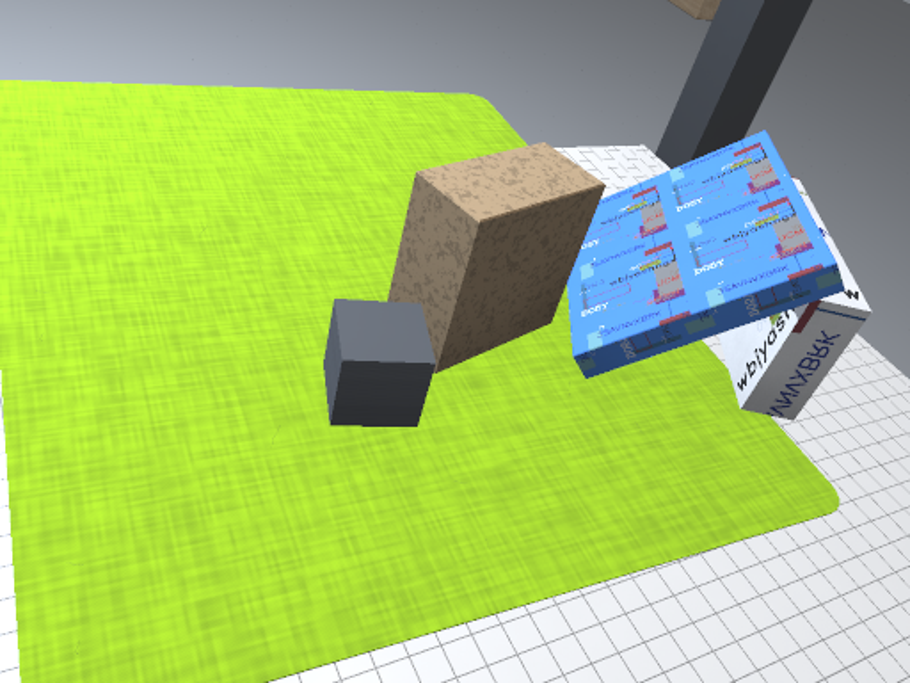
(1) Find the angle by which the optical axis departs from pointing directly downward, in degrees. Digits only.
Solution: 51
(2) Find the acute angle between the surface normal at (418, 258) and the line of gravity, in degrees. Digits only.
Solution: 90
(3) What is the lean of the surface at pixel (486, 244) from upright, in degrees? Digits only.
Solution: 0
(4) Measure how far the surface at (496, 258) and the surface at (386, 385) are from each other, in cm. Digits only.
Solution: 7.7
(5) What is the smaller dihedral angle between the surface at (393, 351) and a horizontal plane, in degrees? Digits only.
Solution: 0
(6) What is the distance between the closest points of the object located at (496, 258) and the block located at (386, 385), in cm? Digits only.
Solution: 1.0
